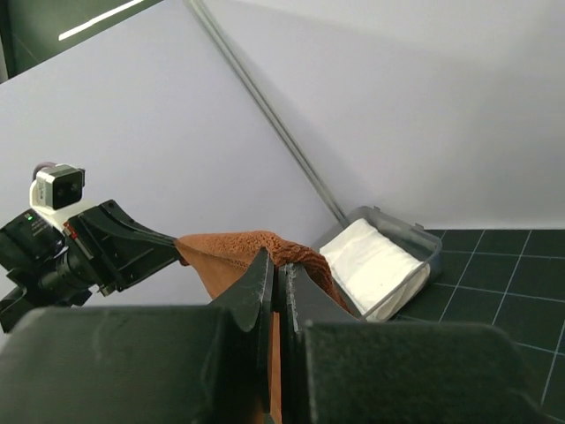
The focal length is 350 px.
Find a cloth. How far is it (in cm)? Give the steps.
Position in the image: (369, 267)
Edge pixels: (344, 291), (399, 247)
Apparent span = √((399 − 344)² + (291 − 247)²) = 70 px
Physical span ≈ 20.0 cm
Depth = focal length × physical span / apparent span = 350 × 20.0 / 70 = 100.0 cm
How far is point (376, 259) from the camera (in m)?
0.999
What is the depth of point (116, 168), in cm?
87.4
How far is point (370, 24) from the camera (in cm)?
72.3
